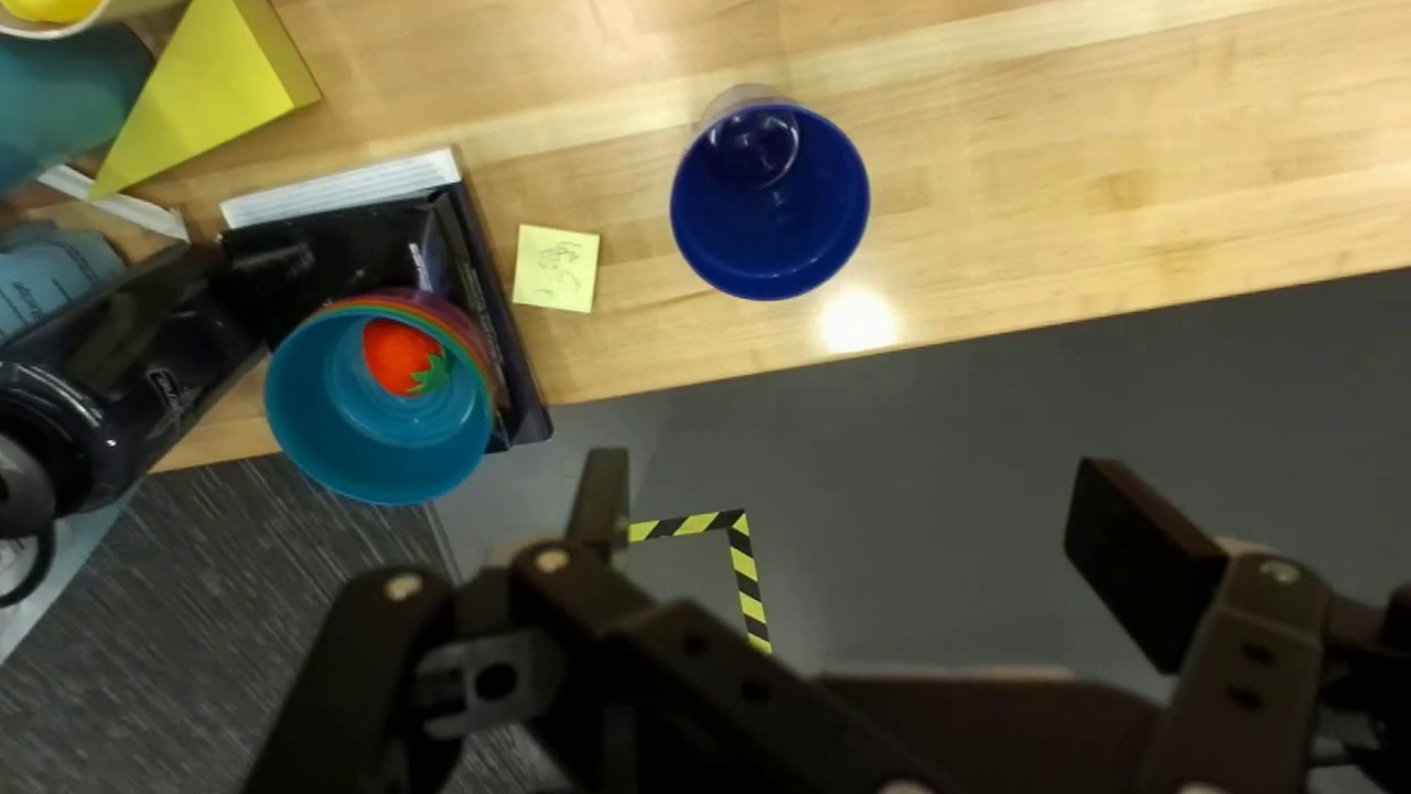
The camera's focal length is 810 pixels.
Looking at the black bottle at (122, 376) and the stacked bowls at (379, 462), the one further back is the stacked bowls.
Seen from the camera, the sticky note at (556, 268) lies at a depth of 518 mm.
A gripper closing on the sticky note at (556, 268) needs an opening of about 52 mm.
